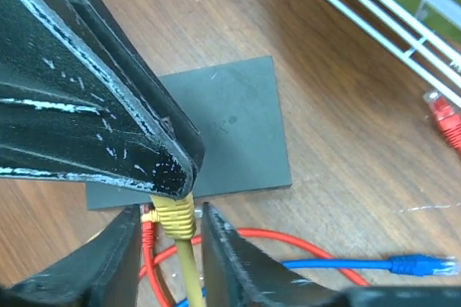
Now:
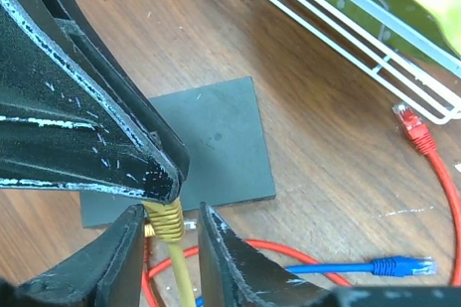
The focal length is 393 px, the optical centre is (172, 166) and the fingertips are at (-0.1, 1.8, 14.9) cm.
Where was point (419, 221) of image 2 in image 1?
[444, 218]
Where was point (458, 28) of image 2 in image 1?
out of view
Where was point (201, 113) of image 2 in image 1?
[215, 94]
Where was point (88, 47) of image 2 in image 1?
[94, 18]
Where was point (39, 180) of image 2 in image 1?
[36, 169]
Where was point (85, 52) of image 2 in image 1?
[91, 24]
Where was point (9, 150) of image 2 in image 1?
[3, 134]
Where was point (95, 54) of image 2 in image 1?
[102, 27]
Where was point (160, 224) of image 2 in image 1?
[169, 219]
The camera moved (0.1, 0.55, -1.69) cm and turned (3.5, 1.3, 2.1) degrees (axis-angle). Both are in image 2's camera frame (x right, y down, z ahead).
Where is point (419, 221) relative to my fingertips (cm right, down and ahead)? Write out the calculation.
Same point in image 1: (444, 218)
Lens distortion: small
With the camera's turn undone = (444, 218) rotated by (-3.5, -1.3, -2.1) degrees = (436, 232)
Shift in x = 436 - 419 = 17 px
Pixels from centre = 436 - 172 = 264 px
Depth = (focal length · move right - pixels from centre · move ahead) / shift = (393 · 0.1 - 264 · (-1.69)) / 17 = (39.3 - (-446.16)) / 17 = 485.46 / 17 = 28.6 cm
Right of the camera ≈ 18.3 cm
Down from the camera ≈ 4.0 cm
Offset = (right, down, depth) - fingertips = (18.3, 4.0, 28.6) - (-0.1, 1.8, 14.9) = (18.4, 2.2, 13.7) cm
Between the fingers? no
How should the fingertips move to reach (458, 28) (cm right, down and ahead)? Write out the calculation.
Same point in image 1: out of view, so can't triangulate
Depth by eye ≈ 17.9 cm
Right of the camera ≈ 13.2 cm
Down from the camera ≈ -6.4 cm
Offset = (right, down, depth) - fingertips = (13.2, -6.4, 17.9) - (-0.1, 1.8, 14.9) = (13.3, -8.2, 3.0) cm
Between the fingers? no
